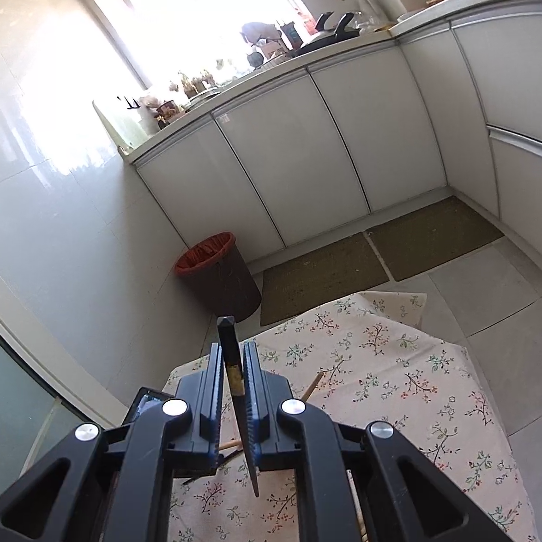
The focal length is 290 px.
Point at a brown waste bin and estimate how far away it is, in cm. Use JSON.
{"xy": [213, 267], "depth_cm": 99.4}
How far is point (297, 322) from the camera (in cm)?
53.5
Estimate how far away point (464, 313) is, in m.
0.585
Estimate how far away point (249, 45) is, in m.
1.184
